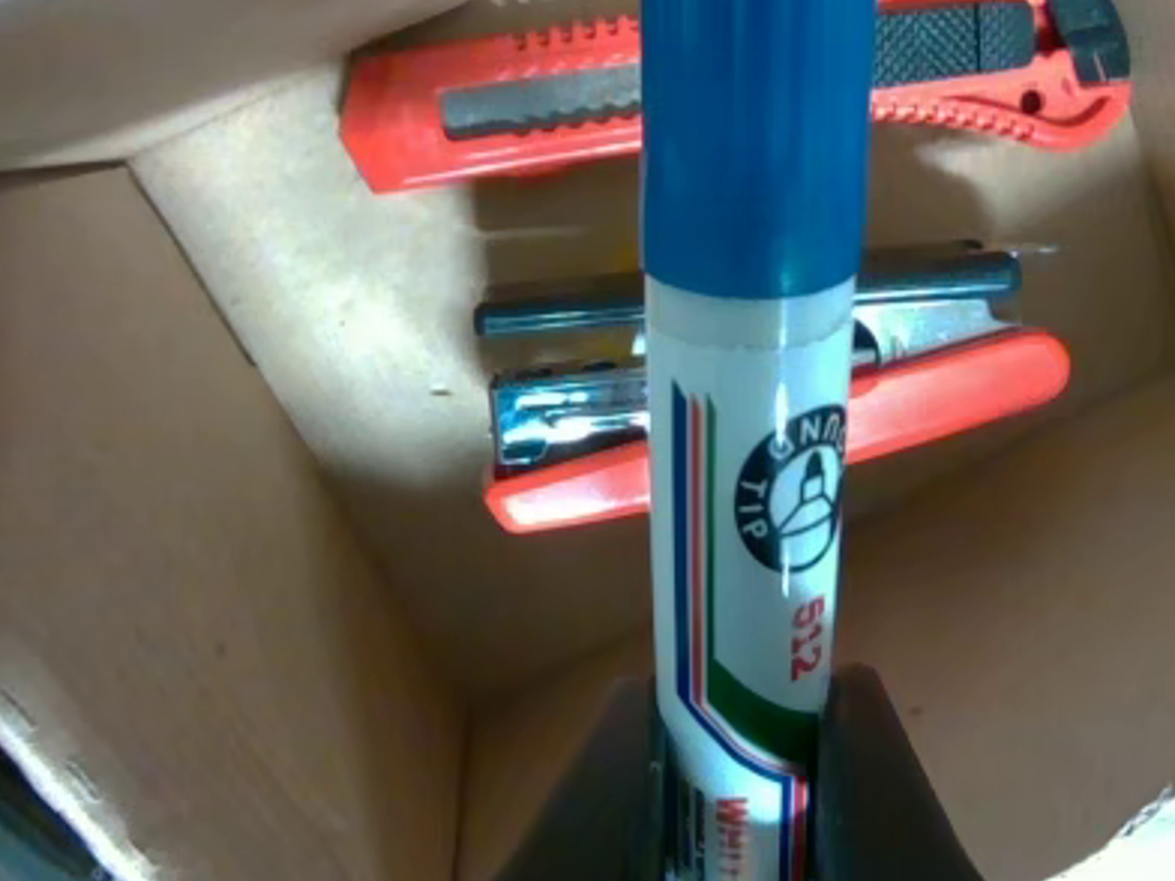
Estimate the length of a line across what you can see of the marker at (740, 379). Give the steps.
Physical size ≈ 1.5 cm
Endpoints: (651, 379), (849, 379)
Size in pixels = 849 - 651 = 198 px
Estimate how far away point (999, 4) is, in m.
0.179
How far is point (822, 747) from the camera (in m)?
0.076
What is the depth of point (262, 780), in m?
0.126
